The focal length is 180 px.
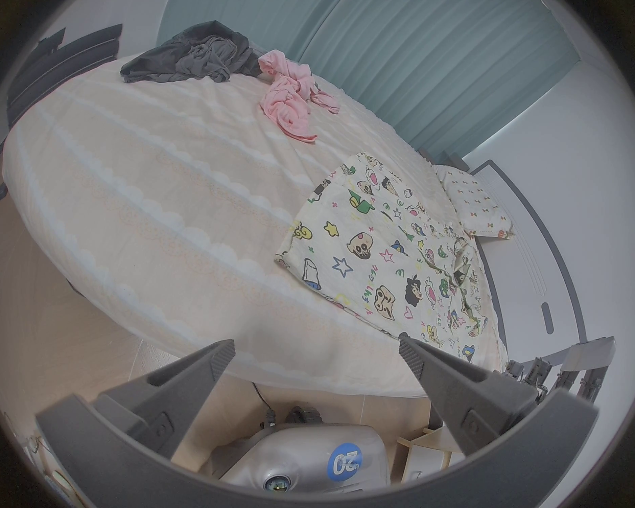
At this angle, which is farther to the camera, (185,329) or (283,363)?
(283,363)

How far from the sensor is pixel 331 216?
227 mm

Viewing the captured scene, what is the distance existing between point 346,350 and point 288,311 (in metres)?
0.078

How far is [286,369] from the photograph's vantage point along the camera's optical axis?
143 mm

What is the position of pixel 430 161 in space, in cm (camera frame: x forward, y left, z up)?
(124.9, -97.7, 79.8)

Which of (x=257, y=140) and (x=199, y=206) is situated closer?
(x=199, y=206)

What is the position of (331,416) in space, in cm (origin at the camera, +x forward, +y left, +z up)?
(46.6, -5.1, -56.0)

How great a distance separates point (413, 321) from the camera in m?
0.237

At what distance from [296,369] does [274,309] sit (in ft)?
0.203

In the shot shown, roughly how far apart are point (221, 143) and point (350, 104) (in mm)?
922

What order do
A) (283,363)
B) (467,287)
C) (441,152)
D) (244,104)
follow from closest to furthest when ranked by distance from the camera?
(283,363) < (244,104) < (467,287) < (441,152)

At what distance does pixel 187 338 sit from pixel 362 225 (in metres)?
0.249

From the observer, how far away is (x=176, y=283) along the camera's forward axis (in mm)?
119

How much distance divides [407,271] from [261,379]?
262mm

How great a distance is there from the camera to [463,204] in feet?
2.677

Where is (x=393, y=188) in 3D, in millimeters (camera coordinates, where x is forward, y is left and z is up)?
(401, -188, 162)

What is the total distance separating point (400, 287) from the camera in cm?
25.2

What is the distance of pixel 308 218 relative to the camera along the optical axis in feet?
0.689

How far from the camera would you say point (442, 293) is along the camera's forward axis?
1.078ft

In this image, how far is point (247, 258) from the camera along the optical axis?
0.157 meters

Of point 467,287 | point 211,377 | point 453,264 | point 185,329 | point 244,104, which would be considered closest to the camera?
point 211,377

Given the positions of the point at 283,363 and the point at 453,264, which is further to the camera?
the point at 453,264

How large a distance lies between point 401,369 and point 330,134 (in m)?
0.489
